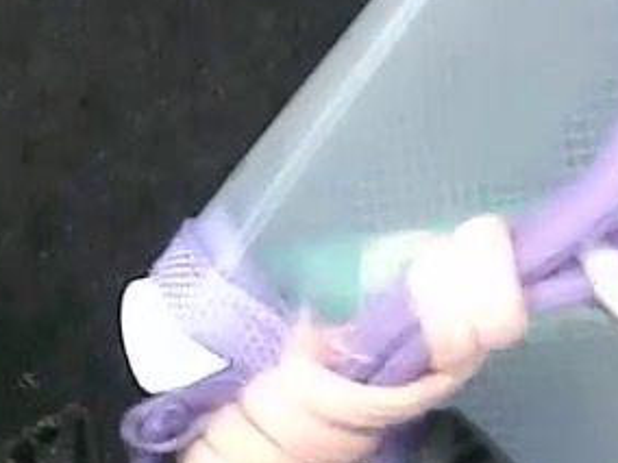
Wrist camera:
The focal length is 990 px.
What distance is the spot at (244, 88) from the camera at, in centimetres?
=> It's roughly 17.3 cm from the lens.
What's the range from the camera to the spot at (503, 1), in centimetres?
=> 16.2 cm from the camera.
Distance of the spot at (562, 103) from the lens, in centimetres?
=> It's 15.9 cm away.
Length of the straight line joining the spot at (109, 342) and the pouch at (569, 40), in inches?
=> roughly 3.7 in
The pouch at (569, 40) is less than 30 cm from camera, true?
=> Yes
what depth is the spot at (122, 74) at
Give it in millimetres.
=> Roughly 178 mm from the viewpoint.
